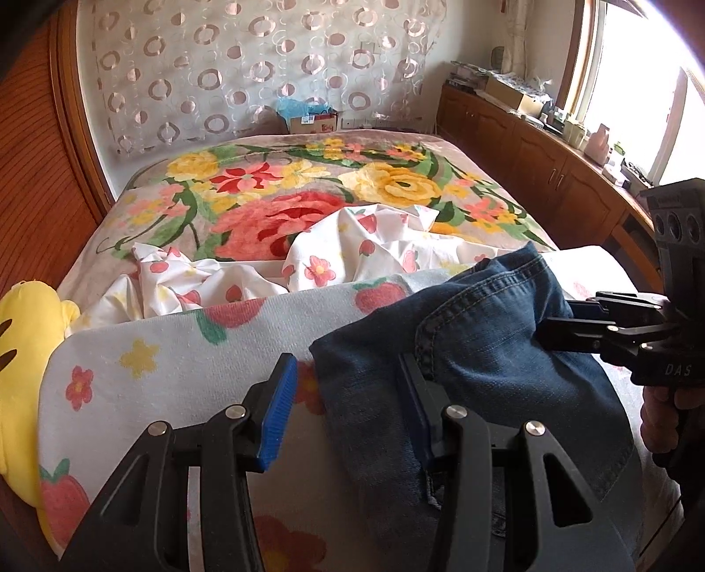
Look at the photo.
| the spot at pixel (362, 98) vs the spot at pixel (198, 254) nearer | the spot at pixel (198, 254) |
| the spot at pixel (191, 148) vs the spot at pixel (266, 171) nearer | the spot at pixel (266, 171) |
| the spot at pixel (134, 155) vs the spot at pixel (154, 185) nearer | the spot at pixel (154, 185) |
